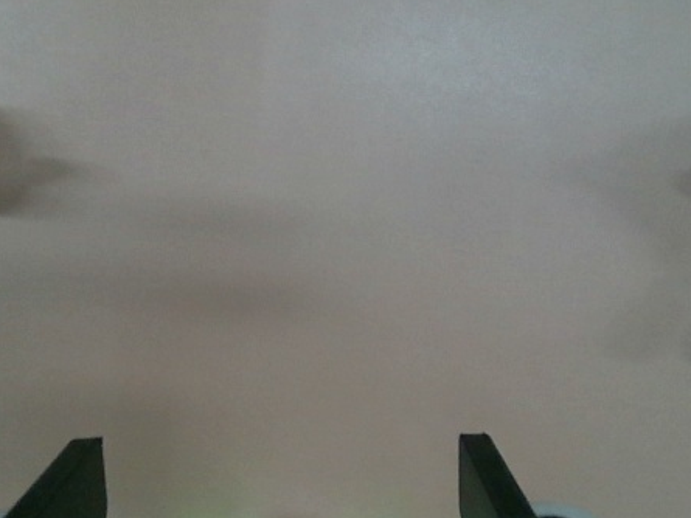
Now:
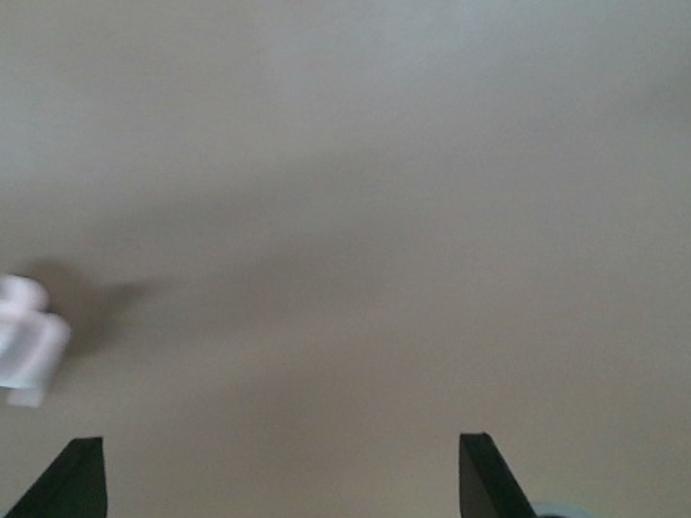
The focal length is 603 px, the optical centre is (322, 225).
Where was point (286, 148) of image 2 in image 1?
[252, 91]
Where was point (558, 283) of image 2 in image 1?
[440, 302]
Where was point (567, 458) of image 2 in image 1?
[391, 464]
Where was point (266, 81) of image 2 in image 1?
[258, 25]
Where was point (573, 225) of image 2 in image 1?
[471, 256]
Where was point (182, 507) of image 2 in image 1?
[16, 395]
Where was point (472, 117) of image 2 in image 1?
[423, 129]
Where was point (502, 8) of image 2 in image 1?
[481, 47]
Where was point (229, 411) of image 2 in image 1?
[101, 316]
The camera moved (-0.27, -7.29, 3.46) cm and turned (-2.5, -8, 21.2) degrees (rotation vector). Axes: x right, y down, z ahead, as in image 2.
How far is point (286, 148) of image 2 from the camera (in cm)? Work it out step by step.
Same point in image 1: (252, 91)
Lens distortion: small
Without the rotation = (252, 91) rotated by (2.5, 8, -21.2) degrees = (286, 85)
Shift in y = 85 - 148 = -63 px
Pixels from centre = 85 - 225 = -140 px
Depth = (focal length × move down - pixels from centre × move ahead) / shift = (603 × (-7.29) - (-140) × 3.46) / (-63) = (-4395.87 - (-484.4)) / (-63) = -3911.47 / (-63) = 62.1 cm
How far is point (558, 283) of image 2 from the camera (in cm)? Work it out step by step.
Same point in image 1: (440, 302)
Lens distortion: small
Without the rotation = (440, 302) rotated by (2.5, 8, -21.2) degrees = (544, 213)
Shift in y = 213 - 283 = -70 px
Pixels from centre = 213 - 225 = -12 px
Depth = (focal length × move down - pixels from centre × move ahead) / shift = (603 × (-7.29) - (-12) × 3.46) / (-70) = (-4395.87 - (-41.52)) / (-70) = -4354.35 / (-70) = 62.2 cm
